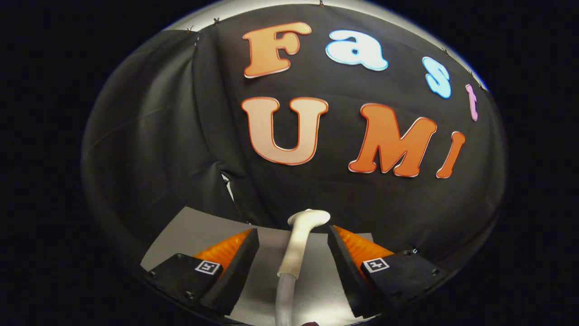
the point at [202, 152] depth value (cm) = 56.7
depth order the booth wall @ [181, 135] vs the point at [214, 218] - farther = booth wall @ [181, 135]
point-to-point distance the point at [214, 218]–the booth wall @ [181, 135] (cm) = 43.3
depth order the point at [391, 171] vs the point at [370, 210] - farther = point at [370, 210]
the point at [406, 213] to the point at [391, 171] straight line (cm) = 34.5
range the point at [369, 171] to the point at [202, 152] (cm) = 71.7
